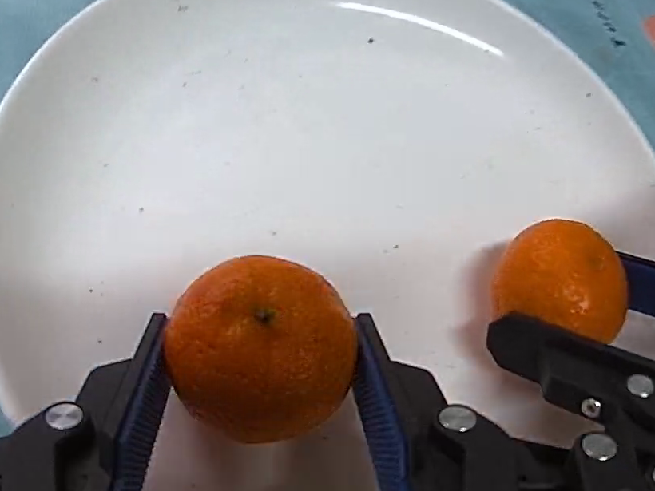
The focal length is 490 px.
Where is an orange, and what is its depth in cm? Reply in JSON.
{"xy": [260, 335], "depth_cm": 9.9}
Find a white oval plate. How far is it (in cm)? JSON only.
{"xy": [354, 116], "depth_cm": 19.1}
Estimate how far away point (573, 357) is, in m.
0.100
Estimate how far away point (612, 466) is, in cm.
5.5
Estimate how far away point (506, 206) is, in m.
0.175
